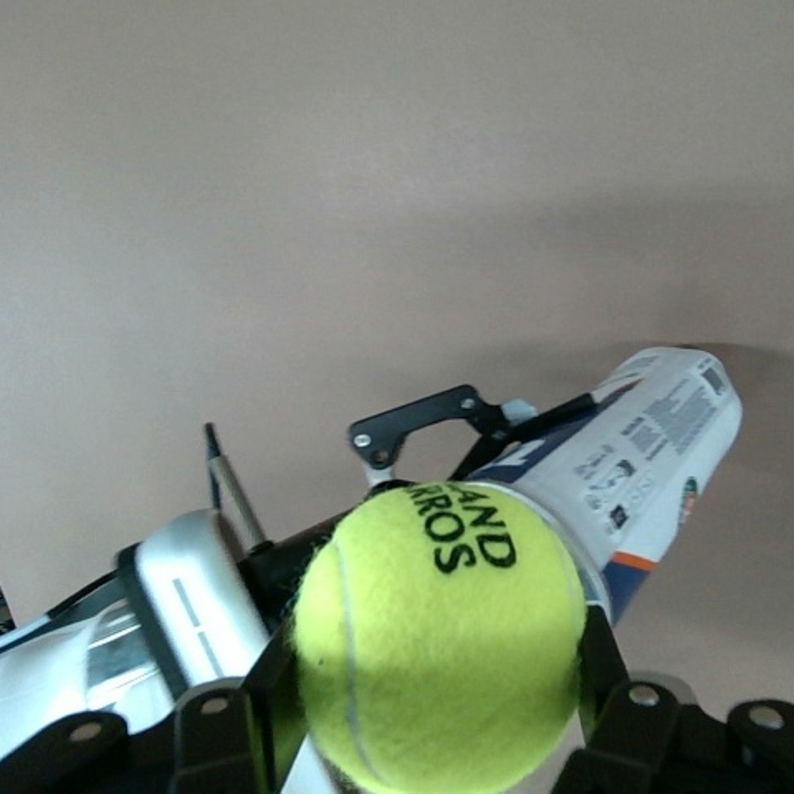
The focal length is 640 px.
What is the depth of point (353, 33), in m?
0.402
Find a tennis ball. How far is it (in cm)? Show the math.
Location: (439, 611)
Edges: (293, 638), (578, 638)
Span in pixels = 578 - 293 = 285 px
Real span ≈ 6.0 cm
Depth = focal length · real span / span in pixels = 640 · 6.0 / 285 = 13.5 cm
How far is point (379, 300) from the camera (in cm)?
45.6
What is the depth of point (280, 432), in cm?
56.0
